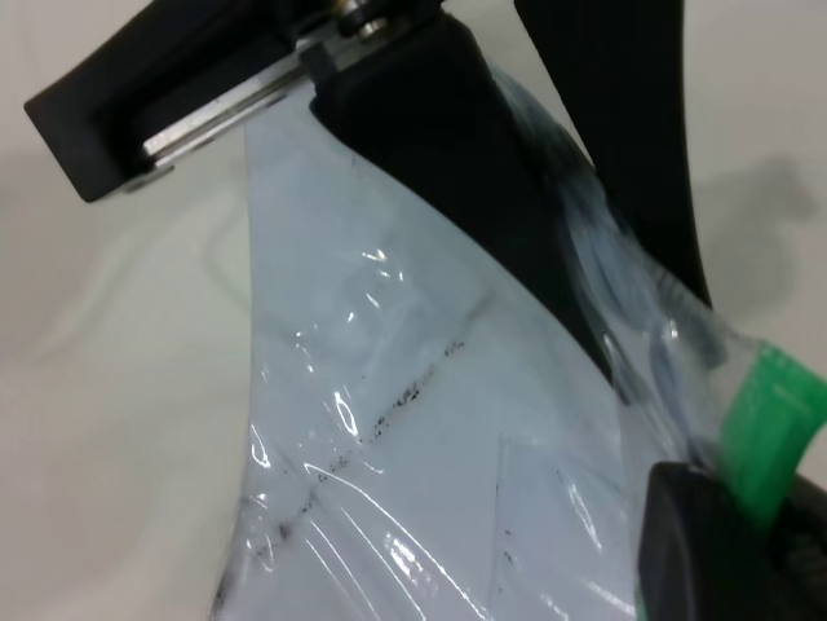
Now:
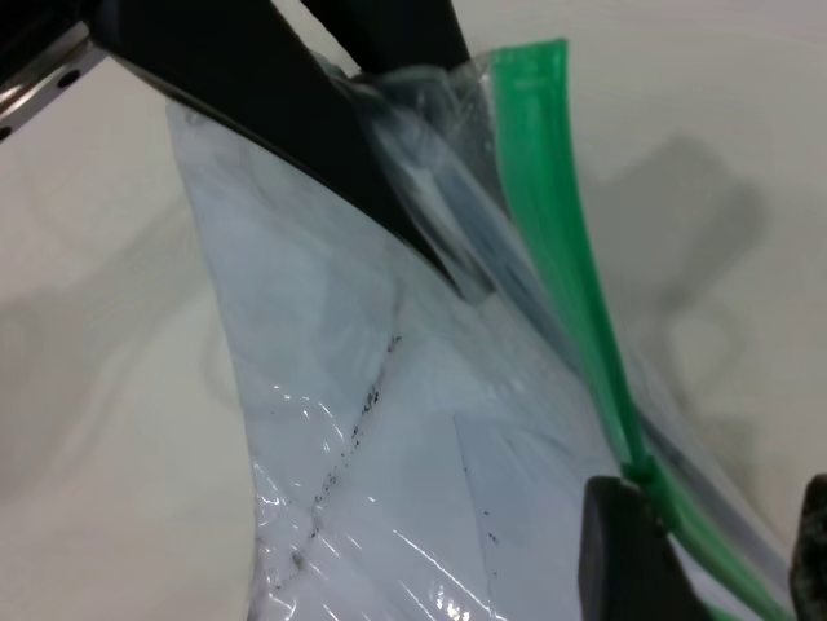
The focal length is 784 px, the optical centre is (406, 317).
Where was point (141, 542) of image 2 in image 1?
[114, 358]
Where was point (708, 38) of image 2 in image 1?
out of view
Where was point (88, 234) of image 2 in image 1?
[56, 42]
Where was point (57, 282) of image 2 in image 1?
[21, 91]
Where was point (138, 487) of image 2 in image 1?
[112, 305]
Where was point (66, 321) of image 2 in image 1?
[32, 132]
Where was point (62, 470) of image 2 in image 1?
[29, 283]
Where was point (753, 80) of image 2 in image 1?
out of view
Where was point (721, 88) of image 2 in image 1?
out of view
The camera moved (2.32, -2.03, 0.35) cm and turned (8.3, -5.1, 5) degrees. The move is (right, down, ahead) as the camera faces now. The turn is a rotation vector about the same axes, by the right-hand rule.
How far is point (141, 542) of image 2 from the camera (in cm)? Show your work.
Match in image 1: (114, 358)
Lens distortion: small
With the camera's turn undone = (114, 358) rotated by (-8.3, 5.1, -5) degrees = (196, 493)
Parallax in x = 196 - 141 = 55 px
Pixels from centre = 196 - 406 = -210 px
Depth = (focal length * move right - pixels from centre * move ahead) / parallax = (784 * 2.32 - (-210) * 0.35) / 55 = (1818.88 - (-73.5)) / 55 = 1892.38 / 55 = 34.4 cm
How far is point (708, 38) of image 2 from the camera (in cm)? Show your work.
Match in image 1: out of view, so can't triangulate
Estimated depth ~ 33.0 cm
